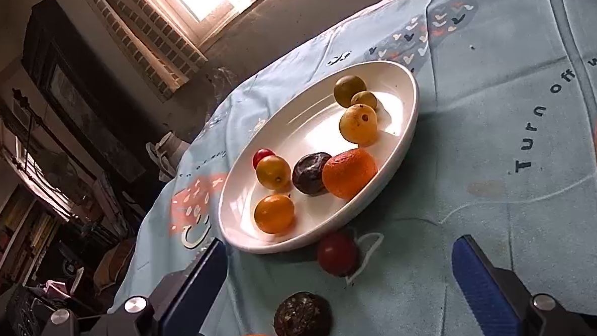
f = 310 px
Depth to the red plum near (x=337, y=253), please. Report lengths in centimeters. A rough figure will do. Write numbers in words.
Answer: Twenty-one centimetres.
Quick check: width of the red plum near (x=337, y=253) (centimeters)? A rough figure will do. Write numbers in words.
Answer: Three centimetres.
